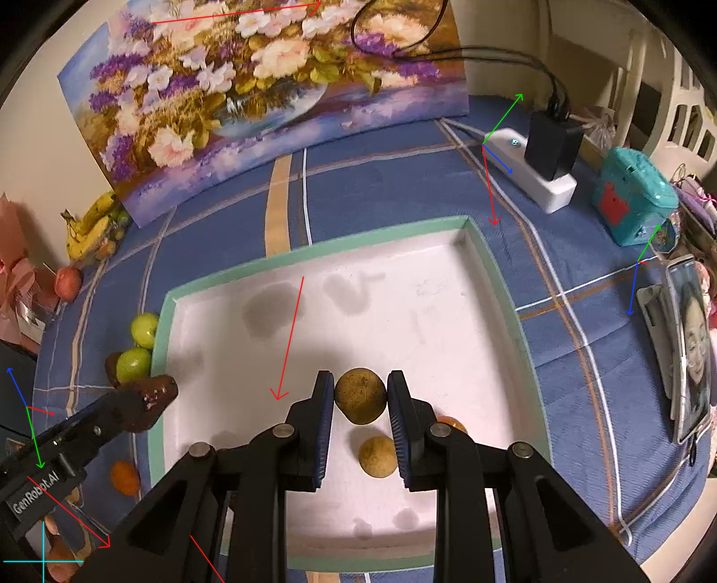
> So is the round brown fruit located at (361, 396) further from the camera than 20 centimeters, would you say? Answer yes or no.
No
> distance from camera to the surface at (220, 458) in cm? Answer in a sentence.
It's about 6.6 centimeters away.
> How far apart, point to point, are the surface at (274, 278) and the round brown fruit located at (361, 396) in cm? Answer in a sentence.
It's about 15.5 centimeters.
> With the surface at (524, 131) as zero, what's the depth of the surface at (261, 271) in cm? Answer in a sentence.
I'd say -5.6 centimeters.
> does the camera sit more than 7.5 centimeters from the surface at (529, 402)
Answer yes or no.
Yes
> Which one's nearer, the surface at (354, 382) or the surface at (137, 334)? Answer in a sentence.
The surface at (354, 382) is closer.
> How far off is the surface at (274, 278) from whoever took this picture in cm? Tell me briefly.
Estimated at 23.3 centimeters.
